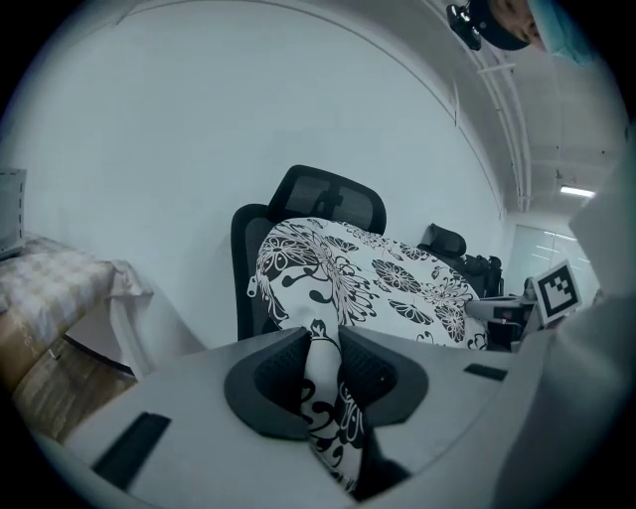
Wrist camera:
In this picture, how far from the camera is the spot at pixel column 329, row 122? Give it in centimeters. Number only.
29.7
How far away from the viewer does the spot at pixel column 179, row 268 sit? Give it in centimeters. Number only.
24.4
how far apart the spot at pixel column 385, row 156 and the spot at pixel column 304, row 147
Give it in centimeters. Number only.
23.4
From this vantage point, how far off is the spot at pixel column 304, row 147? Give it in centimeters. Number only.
29.2
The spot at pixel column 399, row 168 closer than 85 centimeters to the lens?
yes
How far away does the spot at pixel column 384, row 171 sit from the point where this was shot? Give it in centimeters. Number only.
36.6
